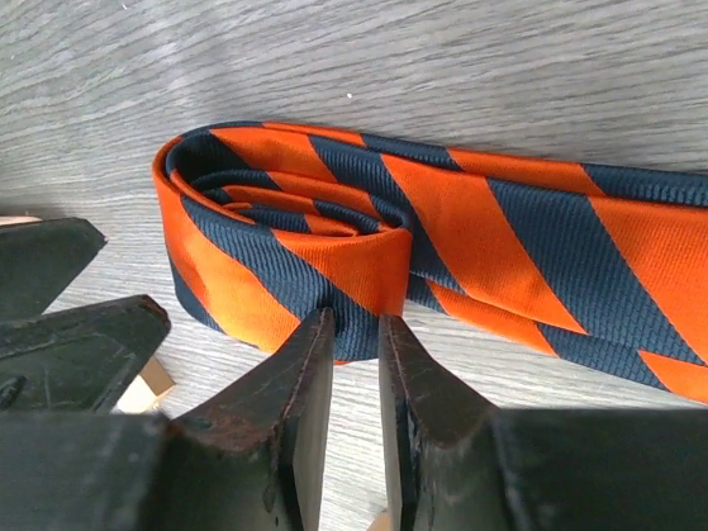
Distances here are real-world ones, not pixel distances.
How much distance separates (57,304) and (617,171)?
0.323m

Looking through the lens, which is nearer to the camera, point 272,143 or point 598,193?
point 598,193

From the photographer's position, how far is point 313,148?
15.7cm

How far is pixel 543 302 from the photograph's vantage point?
13.3cm

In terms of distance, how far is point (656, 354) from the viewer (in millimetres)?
121

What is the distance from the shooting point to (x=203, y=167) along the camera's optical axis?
168mm

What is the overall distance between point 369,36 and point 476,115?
0.036 m

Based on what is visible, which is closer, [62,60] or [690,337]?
[690,337]

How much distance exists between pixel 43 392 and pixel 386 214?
9.5 cm

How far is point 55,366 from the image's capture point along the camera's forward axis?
0.129 m

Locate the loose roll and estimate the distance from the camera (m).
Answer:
[267, 211], 0.152 m

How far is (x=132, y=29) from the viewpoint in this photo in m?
0.194

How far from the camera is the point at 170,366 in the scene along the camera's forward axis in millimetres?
289

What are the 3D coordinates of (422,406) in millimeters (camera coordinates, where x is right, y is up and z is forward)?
(10, -21, 83)

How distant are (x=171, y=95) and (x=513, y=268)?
0.137 m

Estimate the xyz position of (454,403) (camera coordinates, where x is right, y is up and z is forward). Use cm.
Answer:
(1.6, -2.1, 8.5)

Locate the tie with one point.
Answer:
(533, 236)

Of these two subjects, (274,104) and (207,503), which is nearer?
(207,503)

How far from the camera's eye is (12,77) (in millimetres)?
256
